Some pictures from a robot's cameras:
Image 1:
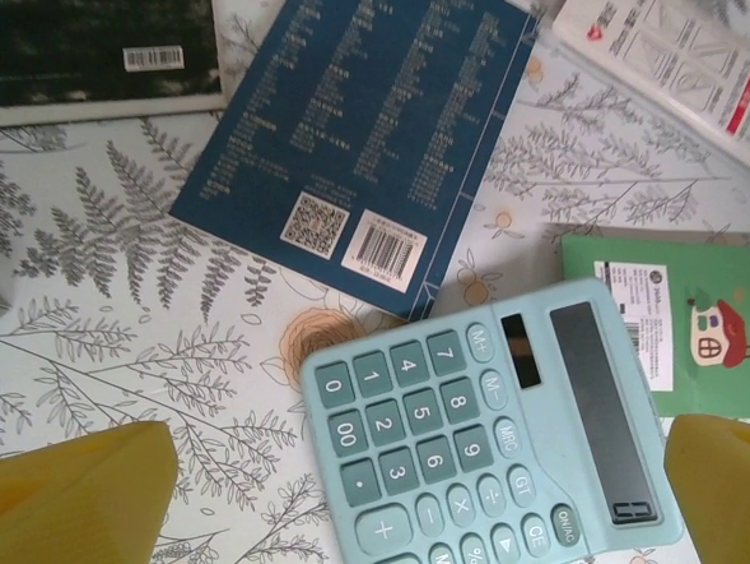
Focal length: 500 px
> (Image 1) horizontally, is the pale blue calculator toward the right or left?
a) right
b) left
a) right
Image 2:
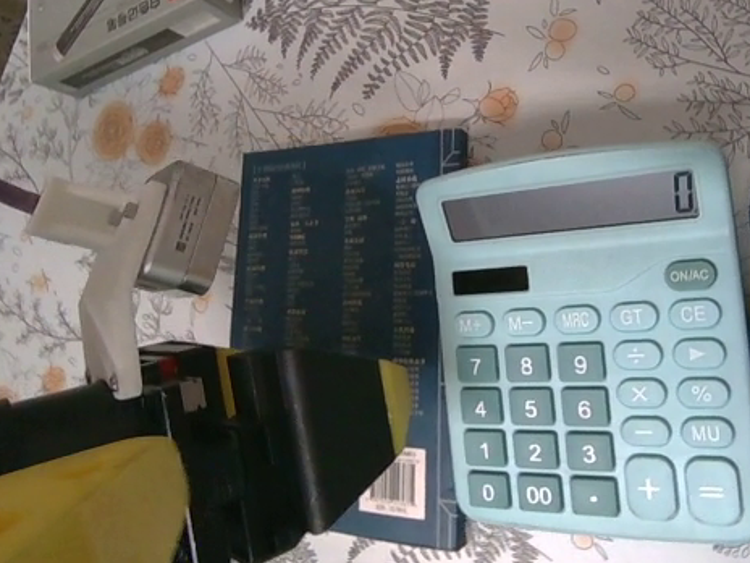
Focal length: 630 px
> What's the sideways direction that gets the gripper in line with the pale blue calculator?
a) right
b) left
a) right
